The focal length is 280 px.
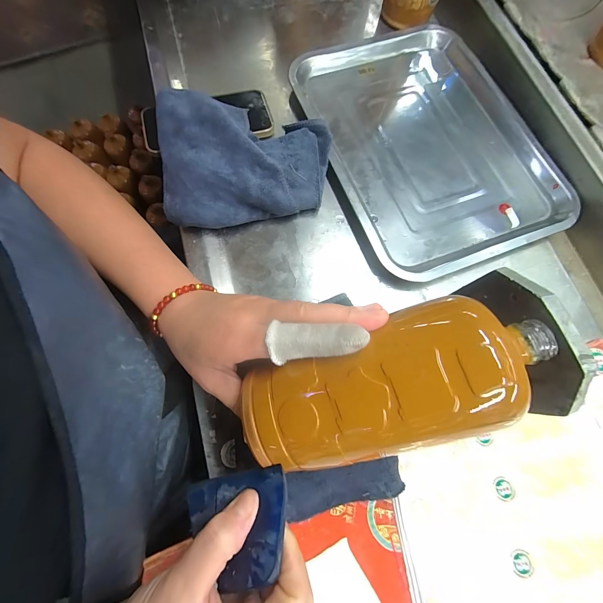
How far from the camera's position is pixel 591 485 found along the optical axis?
24.9cm

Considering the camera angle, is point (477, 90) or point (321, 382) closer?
point (321, 382)

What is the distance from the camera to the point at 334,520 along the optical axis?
0.242 m

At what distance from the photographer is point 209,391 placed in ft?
0.692

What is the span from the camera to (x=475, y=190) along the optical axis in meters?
0.358

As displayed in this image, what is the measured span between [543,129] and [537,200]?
9.8 cm

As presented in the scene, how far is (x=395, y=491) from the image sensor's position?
0.234 m

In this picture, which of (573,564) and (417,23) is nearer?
(573,564)

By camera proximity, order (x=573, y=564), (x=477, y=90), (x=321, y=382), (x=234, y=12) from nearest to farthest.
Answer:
(x=321, y=382)
(x=573, y=564)
(x=477, y=90)
(x=234, y=12)

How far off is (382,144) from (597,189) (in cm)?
25.2

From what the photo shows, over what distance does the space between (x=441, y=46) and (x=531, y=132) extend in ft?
0.623

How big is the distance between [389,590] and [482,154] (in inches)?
19.16

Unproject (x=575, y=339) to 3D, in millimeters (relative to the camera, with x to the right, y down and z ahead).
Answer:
(157, 21, 160)

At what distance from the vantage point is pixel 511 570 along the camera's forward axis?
23.2 cm

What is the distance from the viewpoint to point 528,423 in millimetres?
263

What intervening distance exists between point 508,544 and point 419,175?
38.8 centimetres

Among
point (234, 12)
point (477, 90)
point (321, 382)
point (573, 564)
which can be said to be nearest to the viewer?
point (321, 382)

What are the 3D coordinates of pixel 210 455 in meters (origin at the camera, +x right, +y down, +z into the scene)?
(-0.080, 0.135, 0.246)

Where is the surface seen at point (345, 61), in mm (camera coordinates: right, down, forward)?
(62, -344, 400)

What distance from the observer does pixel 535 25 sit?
39.8cm

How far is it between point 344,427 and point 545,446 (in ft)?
0.766

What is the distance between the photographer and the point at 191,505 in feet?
0.630
